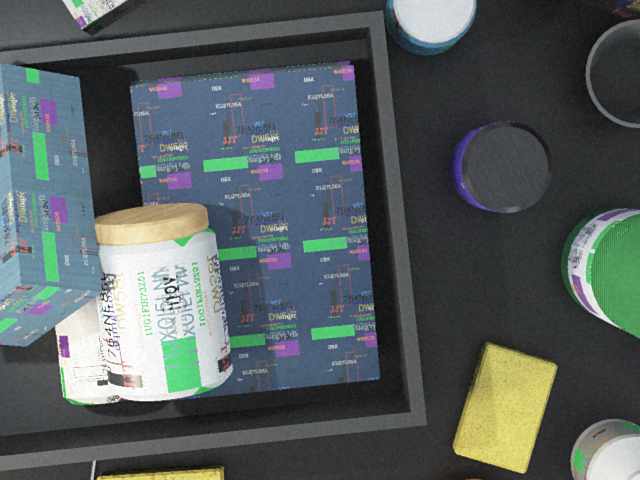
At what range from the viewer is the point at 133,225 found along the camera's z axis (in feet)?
4.082

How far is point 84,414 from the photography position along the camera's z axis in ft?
4.691

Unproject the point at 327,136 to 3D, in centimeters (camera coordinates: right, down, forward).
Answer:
(0.5, -7.5, 132.4)

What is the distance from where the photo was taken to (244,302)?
1345mm

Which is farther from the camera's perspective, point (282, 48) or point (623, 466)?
point (282, 48)

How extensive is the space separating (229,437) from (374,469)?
0.167 meters

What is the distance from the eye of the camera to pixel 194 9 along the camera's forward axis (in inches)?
55.96

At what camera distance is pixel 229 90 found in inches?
51.69

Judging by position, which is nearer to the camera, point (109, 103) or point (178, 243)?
point (178, 243)

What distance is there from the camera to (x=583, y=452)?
138.7 centimetres

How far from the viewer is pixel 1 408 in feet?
4.691

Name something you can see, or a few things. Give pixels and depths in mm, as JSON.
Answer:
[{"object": "book", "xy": [272, 213], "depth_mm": 1333}, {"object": "can", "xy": [501, 167], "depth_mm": 1304}]

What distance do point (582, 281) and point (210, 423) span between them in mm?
298

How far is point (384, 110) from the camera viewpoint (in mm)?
1305

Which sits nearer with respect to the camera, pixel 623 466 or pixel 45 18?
pixel 623 466

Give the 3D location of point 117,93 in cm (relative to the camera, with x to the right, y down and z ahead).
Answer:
(-15.8, -11.5, 142.1)

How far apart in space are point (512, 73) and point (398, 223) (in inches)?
7.51

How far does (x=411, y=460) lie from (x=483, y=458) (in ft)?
0.208
